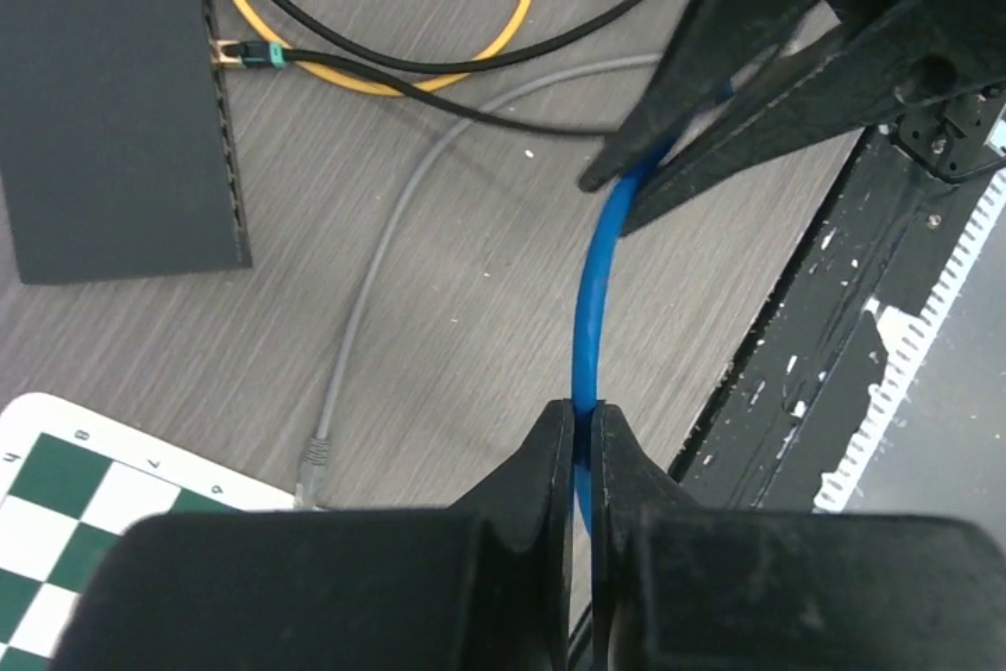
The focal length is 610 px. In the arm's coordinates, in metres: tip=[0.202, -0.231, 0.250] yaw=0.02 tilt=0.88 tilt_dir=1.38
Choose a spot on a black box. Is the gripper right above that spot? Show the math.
Black box: at (113, 129)
Where the gripper would land: (492, 358)
Gap right in the image ~ -0.194 m
Gap up in the image ~ 0.122 m
Image right, in the arm's axes = (cos(yaw), sin(yaw)) = (cos(0.02), sin(0.02)) = (1.000, 0.020)
Image up, in the arm's axes = (-sin(yaw), cos(yaw)) = (-0.020, 1.000)
Move = gap right * image right + gap up * image up = -0.194 * (1.000, 0.020) + 0.122 * (-0.020, 1.000) = (-0.196, 0.118) m
Target = tip + move = (0.202, -0.231) + (-0.196, 0.118) = (0.006, -0.113) m
Length of the move = sqrt((-0.196)**2 + 0.118**2) = 0.229 m
Lined up (within 0.02 m)? 0.229 >= 0.02, so no
